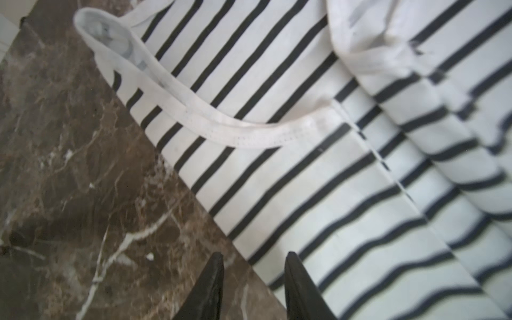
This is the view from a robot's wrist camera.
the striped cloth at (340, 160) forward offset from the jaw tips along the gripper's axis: 2.4 cm
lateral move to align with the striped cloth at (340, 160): right 4.6 cm
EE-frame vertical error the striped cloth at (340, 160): up 4.4 cm
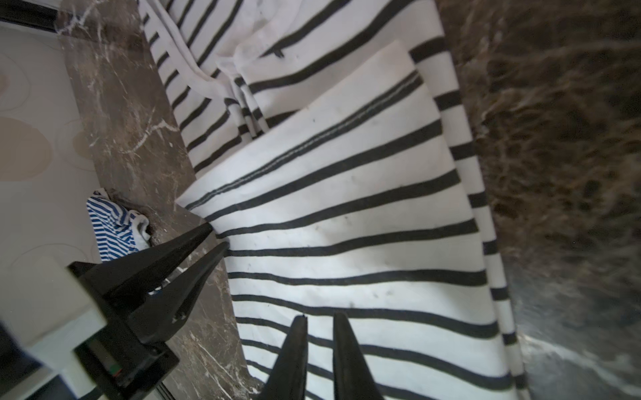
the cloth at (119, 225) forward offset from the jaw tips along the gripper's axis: 20.8 cm
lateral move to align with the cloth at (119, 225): left 29.2 cm
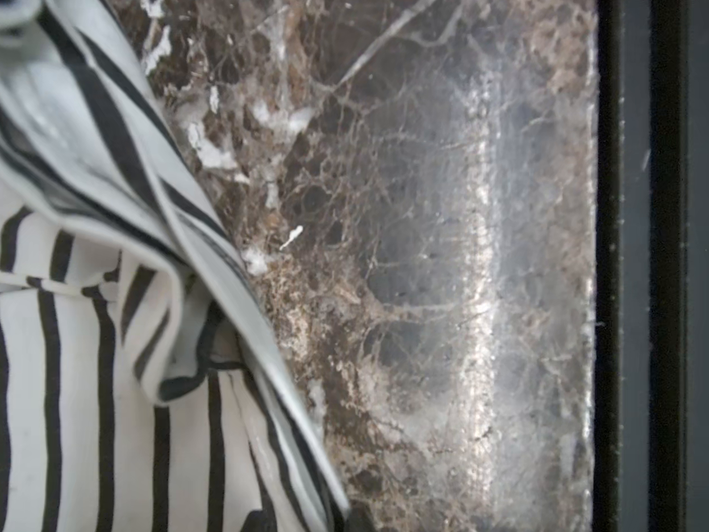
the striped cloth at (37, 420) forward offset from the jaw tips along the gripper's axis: 3.1 cm
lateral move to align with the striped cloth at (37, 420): left 8.6 cm
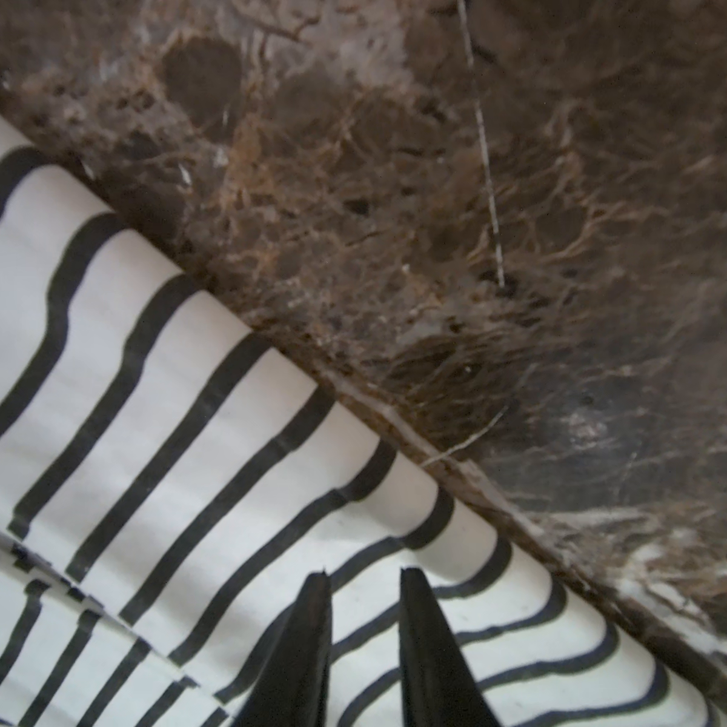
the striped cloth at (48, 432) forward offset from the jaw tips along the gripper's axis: 1.7 cm
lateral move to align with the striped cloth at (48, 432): left 7.6 cm
